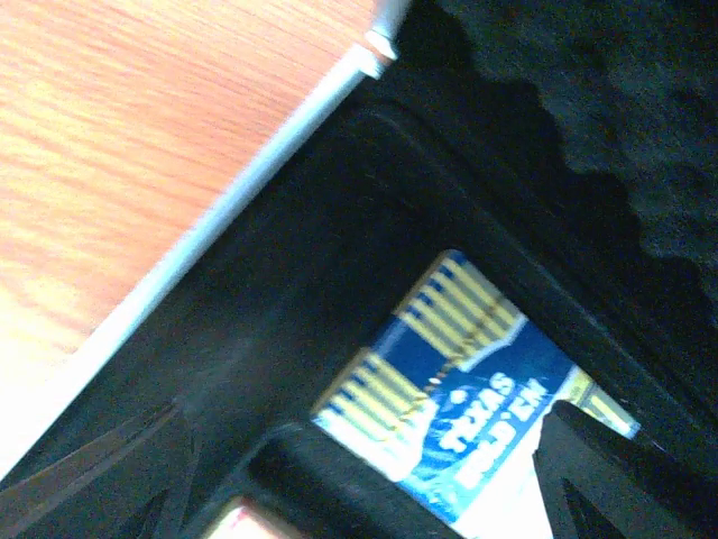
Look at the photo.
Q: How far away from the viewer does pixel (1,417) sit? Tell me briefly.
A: Measured from the camera, pixel (1,417) is 130 millimeters away.
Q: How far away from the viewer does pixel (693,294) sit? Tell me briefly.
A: Measured from the camera, pixel (693,294) is 126 millimeters away.
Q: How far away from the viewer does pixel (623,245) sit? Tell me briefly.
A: Measured from the camera, pixel (623,245) is 122 millimeters away.
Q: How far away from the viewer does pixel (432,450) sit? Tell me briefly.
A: Measured from the camera, pixel (432,450) is 132 millimeters away.
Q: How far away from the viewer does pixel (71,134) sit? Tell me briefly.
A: Measured from the camera, pixel (71,134) is 131 millimeters away.
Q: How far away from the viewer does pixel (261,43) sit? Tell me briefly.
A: Measured from the camera, pixel (261,43) is 141 millimeters away.
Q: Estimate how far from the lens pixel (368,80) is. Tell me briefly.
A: The depth at pixel (368,80) is 115 millimeters.
